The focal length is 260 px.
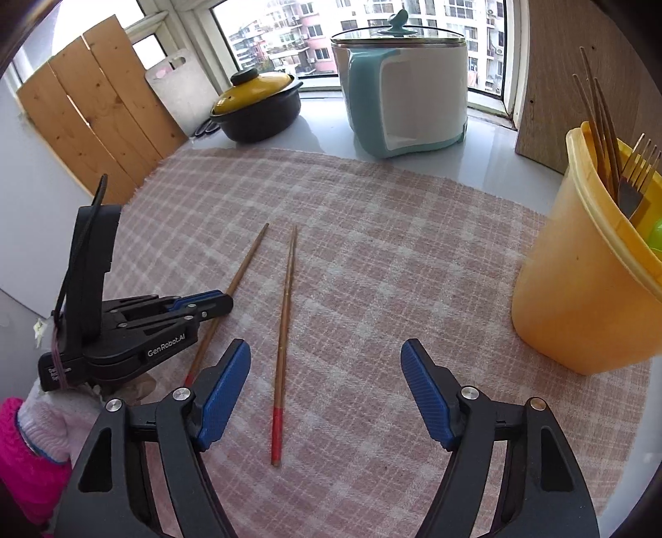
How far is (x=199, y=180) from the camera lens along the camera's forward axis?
36.6cm

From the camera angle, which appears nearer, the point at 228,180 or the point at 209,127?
the point at 228,180

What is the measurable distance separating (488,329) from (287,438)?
17.6 centimetres

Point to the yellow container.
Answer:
(579, 298)

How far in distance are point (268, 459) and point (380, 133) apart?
0.309m

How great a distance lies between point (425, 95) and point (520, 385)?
0.930 feet

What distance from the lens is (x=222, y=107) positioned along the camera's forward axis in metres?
0.324

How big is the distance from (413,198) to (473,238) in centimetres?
7.5

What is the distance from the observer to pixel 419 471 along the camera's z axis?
0.425ft

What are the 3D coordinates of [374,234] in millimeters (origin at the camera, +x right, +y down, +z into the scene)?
(45, -38, 232)

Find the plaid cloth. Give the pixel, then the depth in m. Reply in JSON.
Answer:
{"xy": [372, 257], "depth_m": 0.221}

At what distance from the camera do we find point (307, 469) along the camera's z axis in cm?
14.7

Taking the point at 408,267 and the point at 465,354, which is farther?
the point at 408,267

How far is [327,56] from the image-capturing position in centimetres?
39.0

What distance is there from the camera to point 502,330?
162 mm

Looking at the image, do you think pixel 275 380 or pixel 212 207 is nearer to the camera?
pixel 275 380

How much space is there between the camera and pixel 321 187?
28.0 cm

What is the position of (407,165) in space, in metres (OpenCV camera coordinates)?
(0.096, -0.130, 0.271)

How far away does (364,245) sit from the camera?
0.751 feet
